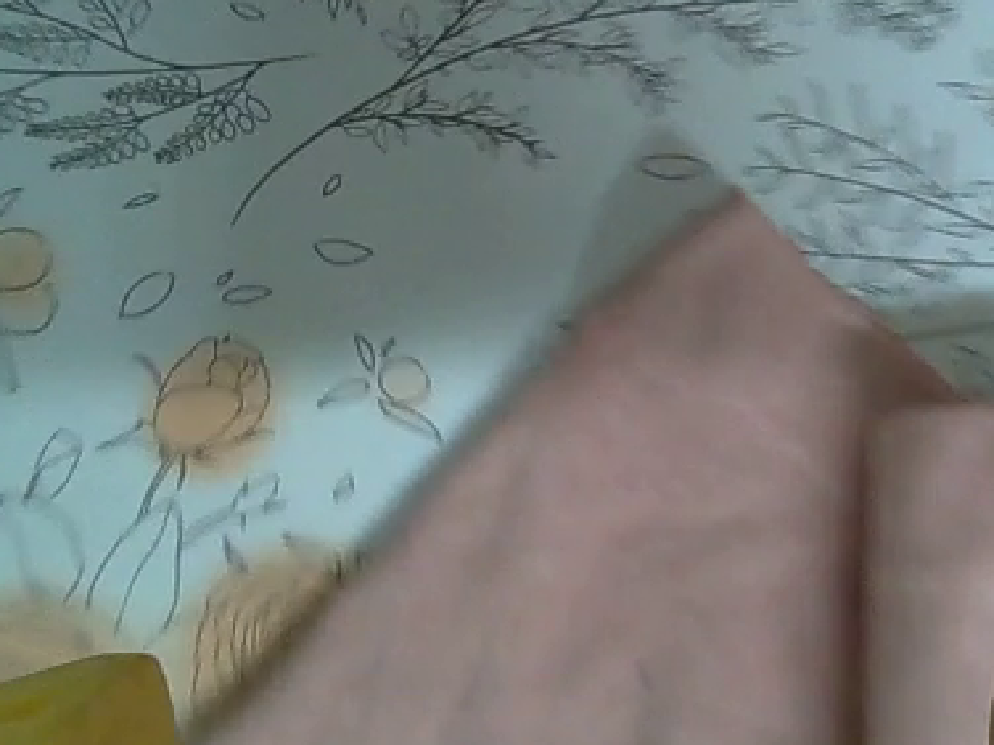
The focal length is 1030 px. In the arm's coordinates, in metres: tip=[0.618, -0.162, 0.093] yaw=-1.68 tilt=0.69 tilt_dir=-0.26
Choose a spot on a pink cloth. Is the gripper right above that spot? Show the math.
Pink cloth: at (651, 690)
Spot straight below the gripper: (531, 638)
Gap right in the image: about 0.019 m
Gap up in the image: about -0.008 m
Image right, in the arm's axes = (cos(yaw), sin(yaw)) = (cos(-1.68), sin(-1.68)) = (-0.109, -0.994)
Image up, in the arm's axes = (-sin(yaw), cos(yaw)) = (0.994, -0.109)
Move = gap right * image right + gap up * image up = 0.019 * (-0.109, -0.994) + (-0.008) * (0.994, -0.109) = (-0.010, -0.018) m
New position = tip + move = (0.618, -0.162) + (-0.010, -0.018) = (0.608, -0.180) m
Distance to move = sqrt((-0.010)^2 + (-0.018)^2) = 0.021 m
Lined up (within 0.02 m)? 0.021 >= 0.02, so no
